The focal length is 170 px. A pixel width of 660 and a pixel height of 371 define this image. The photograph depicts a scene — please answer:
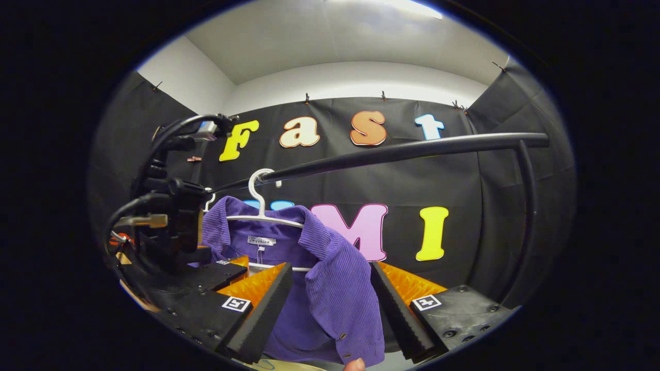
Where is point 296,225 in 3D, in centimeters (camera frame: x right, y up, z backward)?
(-5.7, -6.9, -26.4)

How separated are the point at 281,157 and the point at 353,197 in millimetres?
444

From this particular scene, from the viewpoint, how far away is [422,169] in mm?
724

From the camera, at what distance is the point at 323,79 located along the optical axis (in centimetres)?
129.2

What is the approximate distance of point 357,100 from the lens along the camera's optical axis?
86.7cm

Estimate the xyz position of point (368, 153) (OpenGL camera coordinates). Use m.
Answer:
(0.038, 0.042, -0.162)

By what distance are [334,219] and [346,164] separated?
1.906 ft

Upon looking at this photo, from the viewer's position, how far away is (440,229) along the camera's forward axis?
2.100 feet

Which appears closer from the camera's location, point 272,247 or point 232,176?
point 272,247

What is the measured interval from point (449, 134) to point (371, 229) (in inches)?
30.25

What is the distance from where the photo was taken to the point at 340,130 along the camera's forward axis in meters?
0.832

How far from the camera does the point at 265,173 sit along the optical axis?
262 mm

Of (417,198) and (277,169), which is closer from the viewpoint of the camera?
(417,198)

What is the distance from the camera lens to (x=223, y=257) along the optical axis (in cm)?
21.3

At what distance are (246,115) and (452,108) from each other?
1.456 m

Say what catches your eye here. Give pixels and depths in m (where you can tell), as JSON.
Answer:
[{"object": "rail", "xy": [412, 149], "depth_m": 0.137}, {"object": "black upright post", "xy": [529, 216]}]

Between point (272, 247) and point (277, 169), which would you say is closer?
point (272, 247)

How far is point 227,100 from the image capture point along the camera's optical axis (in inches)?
58.02
